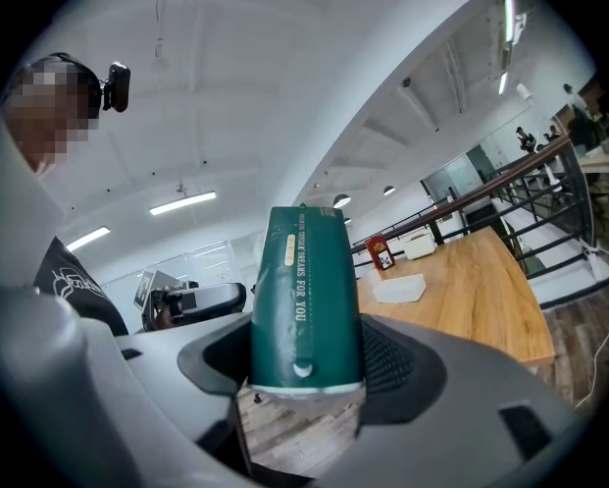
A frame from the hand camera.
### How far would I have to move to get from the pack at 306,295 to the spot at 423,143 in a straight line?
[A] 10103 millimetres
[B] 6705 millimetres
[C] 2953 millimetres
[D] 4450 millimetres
B

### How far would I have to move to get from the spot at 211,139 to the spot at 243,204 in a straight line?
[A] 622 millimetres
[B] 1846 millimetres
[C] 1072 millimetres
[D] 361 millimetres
B

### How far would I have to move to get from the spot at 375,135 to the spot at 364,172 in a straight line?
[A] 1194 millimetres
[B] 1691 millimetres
B

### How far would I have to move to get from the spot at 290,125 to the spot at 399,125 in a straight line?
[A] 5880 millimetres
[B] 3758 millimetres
B

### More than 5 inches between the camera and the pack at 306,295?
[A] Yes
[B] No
B

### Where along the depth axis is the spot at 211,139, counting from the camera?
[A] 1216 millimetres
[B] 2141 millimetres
B

